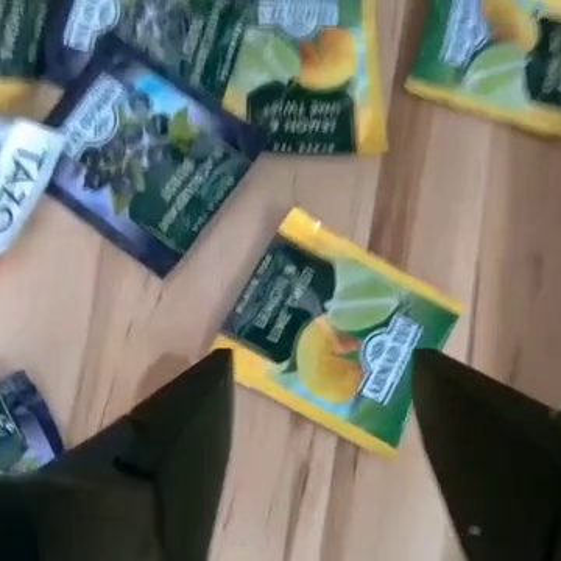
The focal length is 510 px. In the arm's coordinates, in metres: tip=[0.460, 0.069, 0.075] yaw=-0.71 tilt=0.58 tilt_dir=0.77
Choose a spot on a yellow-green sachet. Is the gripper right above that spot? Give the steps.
Yellow-green sachet: pixel (337, 331)
Where the gripper would land: (300, 378)
Error right in the image ≈ 0.013 m
Error up in the image ≈ 0.017 m
Image right, in the arm's axes = (cos(yaw), sin(yaw)) = (cos(-0.71), sin(-0.71)) = (0.758, -0.652)
Image up, in the arm's axes = (-sin(yaw), cos(yaw)) = (0.652, 0.758)
Move = error right × image right + error up × image up = 0.013 × (0.758, -0.652) + 0.017 × (0.652, 0.758) = (0.021, 0.004) m
Goal = tip + move = (0.460, 0.069) + (0.021, 0.004) = (0.481, 0.073) m
Distance to move = √(0.021² + 0.004²) = 0.021 m
Lined up (within 0.02 m)? 0.021 ≥ 0.02, so no
